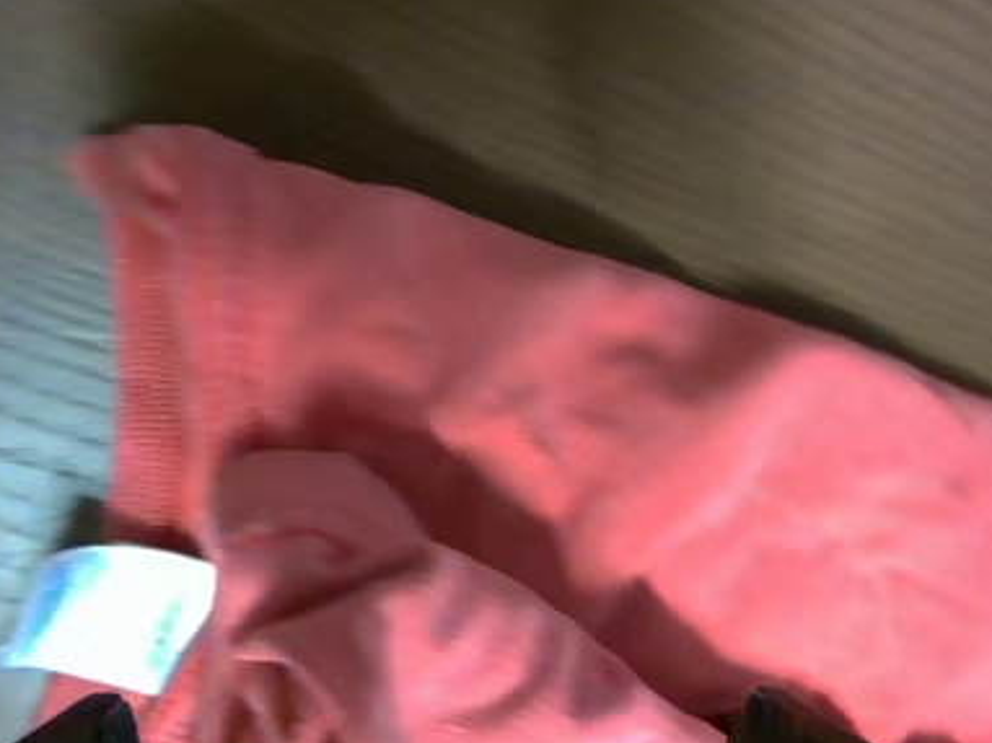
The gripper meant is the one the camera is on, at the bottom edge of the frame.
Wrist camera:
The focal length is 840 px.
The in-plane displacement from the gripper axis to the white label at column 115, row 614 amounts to 2.4 inches left and 1.1 inches down.
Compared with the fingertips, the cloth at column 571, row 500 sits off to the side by 1.1 inches right.
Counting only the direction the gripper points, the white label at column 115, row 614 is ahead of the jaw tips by 2.2 inches.
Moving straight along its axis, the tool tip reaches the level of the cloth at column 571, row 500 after 3.3 inches.
